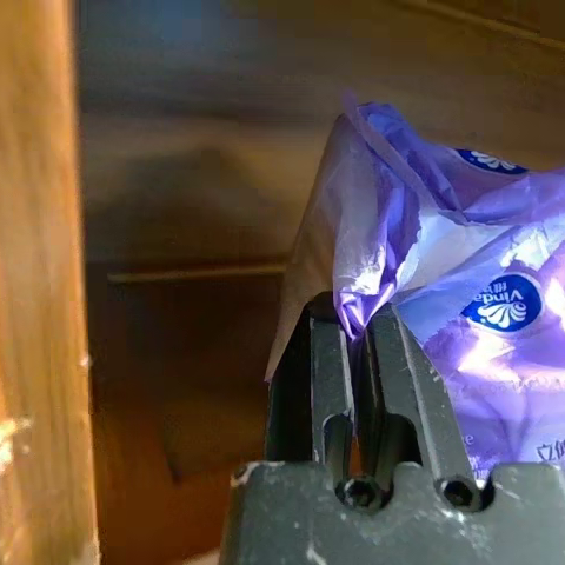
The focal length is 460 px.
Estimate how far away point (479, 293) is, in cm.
11.8
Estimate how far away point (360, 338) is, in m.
0.088
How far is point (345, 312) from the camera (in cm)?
9.0
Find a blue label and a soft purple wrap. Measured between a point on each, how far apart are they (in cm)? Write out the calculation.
Blue label: pixel (509, 305), depth: about 12.2 cm
Soft purple wrap: pixel (540, 285), depth: about 12.2 cm
Gap in the image plane: about 1.0 cm
Depth gap = 12.2 - 12.2 = 0.0 cm
Straight-line distance = sqrt(gap in the image plane^2 + depth gap^2) = sqrt(1.0^2 + 0.0^2) = 1.0 cm
